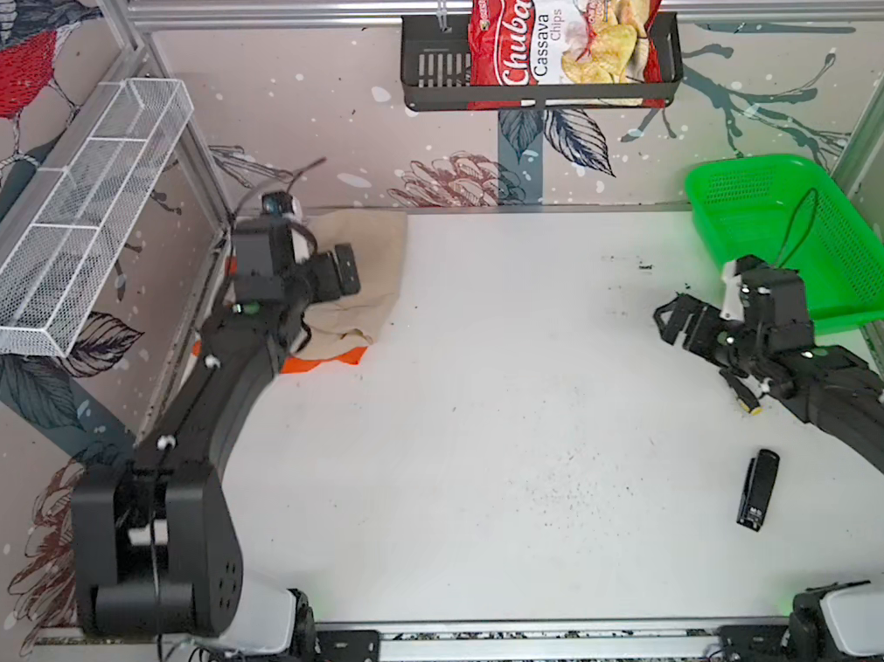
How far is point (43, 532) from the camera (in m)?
0.789
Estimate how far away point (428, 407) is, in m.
0.970
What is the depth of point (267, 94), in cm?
108.5
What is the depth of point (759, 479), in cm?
85.6
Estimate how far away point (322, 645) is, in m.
0.756
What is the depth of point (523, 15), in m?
0.873
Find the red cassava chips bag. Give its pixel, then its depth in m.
(533, 43), 0.893 m
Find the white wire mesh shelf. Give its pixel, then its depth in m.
(38, 302), 0.708 m
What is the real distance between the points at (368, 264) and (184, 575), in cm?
70.7
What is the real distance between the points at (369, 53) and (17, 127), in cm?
48.4
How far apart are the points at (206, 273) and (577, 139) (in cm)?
74.3
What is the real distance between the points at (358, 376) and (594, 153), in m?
0.590
